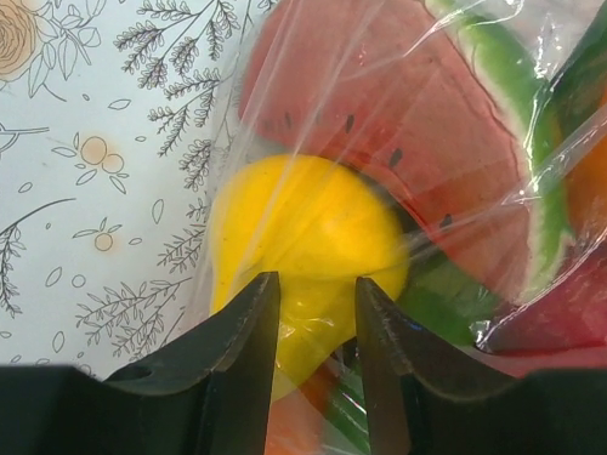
distance from camera to the watermelon slice seen at (x=372, y=77) ... 0.140 m.
estimated width of the watermelon slice seen at (x=372, y=77) ... 0.052 m.
